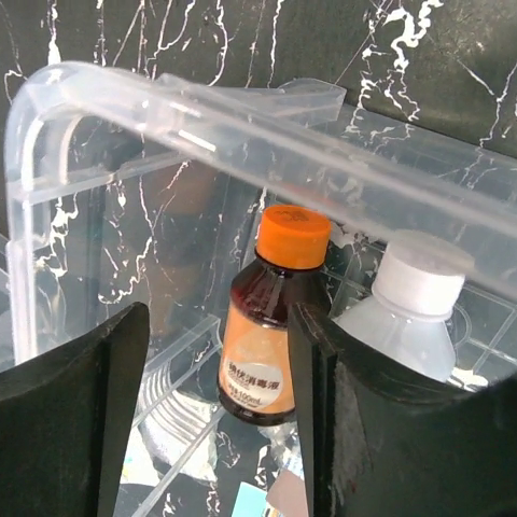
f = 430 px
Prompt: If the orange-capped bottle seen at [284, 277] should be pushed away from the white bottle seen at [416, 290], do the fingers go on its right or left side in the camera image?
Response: Right

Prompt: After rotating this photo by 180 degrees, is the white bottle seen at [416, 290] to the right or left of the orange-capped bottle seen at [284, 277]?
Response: Left

